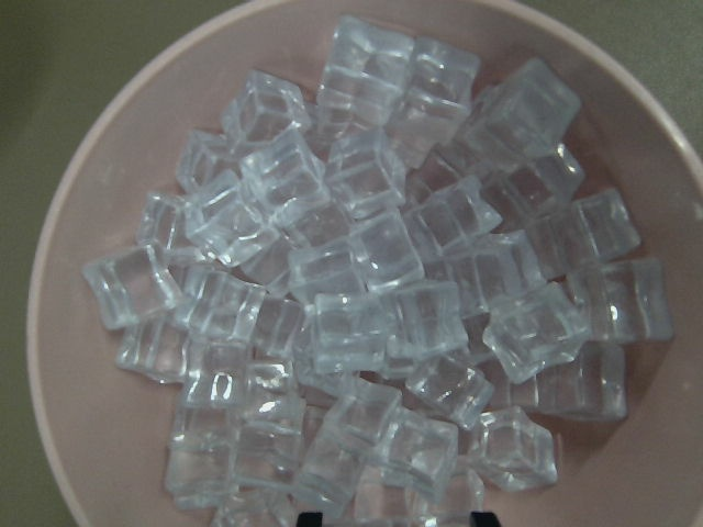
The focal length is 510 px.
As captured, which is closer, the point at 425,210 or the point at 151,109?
the point at 151,109

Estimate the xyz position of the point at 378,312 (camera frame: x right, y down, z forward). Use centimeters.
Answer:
(0.9, 1.8, 17.6)

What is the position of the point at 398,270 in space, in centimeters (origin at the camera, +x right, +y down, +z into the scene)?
(1.6, 0.3, 17.5)

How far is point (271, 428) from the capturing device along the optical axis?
0.188 metres

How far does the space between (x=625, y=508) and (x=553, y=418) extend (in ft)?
0.132

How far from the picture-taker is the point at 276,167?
0.176 metres

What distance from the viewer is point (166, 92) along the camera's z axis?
15.8cm

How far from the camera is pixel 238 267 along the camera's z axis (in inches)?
7.34

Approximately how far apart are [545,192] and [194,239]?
12.0 cm

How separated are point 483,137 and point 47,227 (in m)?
0.137

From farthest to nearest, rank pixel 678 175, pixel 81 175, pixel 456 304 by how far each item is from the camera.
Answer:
pixel 456 304 > pixel 81 175 > pixel 678 175

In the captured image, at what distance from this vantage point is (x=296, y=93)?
0.176 metres

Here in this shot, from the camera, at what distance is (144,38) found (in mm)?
263

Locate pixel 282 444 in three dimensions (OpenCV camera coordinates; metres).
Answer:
(-0.026, 0.067, 0.187)

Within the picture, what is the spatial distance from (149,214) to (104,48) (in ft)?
0.459

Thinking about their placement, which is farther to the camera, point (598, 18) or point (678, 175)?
point (598, 18)

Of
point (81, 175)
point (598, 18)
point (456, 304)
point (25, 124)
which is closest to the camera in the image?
point (81, 175)

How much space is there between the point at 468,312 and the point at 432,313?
0.041 feet

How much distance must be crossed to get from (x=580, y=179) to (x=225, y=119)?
0.121 metres

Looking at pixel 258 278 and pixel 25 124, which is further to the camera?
pixel 25 124

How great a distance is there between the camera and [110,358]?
0.593 feet

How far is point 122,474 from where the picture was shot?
0.558ft

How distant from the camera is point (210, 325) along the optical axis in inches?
7.31
